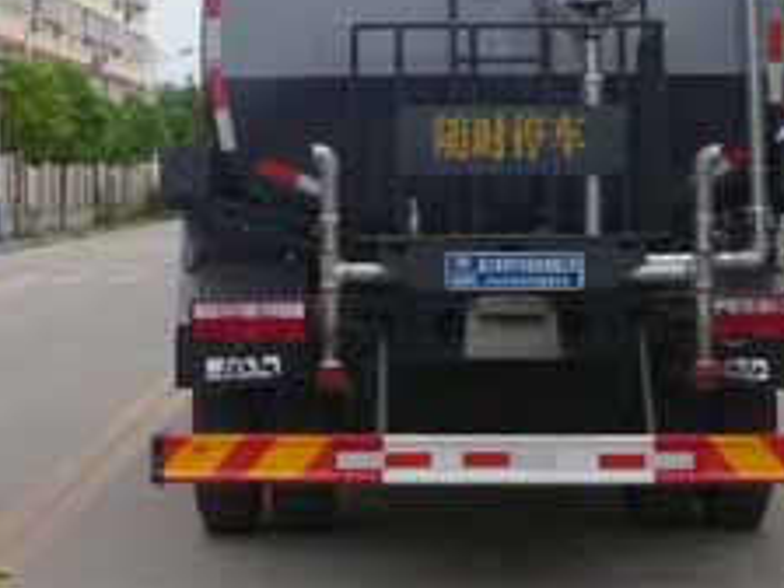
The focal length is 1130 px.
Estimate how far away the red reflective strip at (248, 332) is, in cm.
395.0
